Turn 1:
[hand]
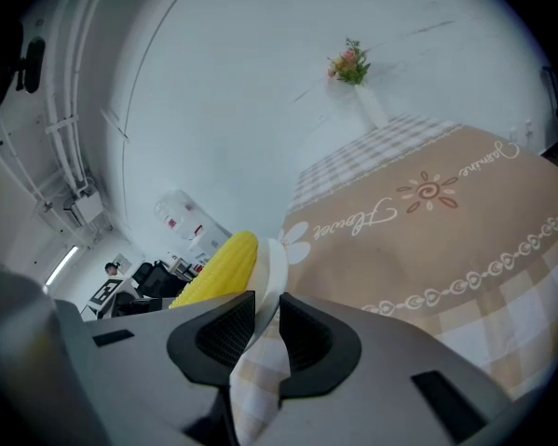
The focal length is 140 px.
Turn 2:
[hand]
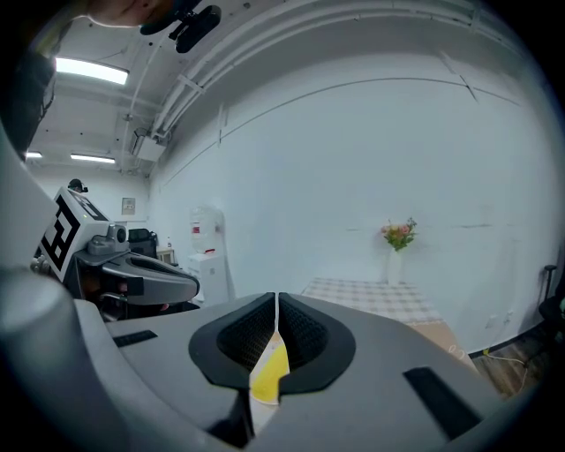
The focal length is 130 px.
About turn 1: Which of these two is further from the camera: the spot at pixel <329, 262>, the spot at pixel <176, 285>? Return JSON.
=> {"value": "spot at pixel <176, 285>"}
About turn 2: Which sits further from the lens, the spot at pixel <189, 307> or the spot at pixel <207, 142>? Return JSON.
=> {"value": "spot at pixel <207, 142>"}
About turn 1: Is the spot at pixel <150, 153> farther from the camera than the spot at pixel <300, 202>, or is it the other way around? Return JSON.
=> {"value": "spot at pixel <150, 153>"}
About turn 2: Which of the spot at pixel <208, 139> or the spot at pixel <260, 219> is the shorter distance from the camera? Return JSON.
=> {"value": "spot at pixel <260, 219>"}
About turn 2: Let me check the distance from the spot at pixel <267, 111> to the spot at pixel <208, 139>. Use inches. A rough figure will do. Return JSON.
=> {"value_in": 38}
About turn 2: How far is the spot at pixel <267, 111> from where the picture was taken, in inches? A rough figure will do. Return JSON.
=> {"value_in": 39}
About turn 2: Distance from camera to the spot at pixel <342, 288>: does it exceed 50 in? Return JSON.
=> {"value": false}
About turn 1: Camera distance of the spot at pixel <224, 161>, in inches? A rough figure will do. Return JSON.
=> {"value_in": 32}
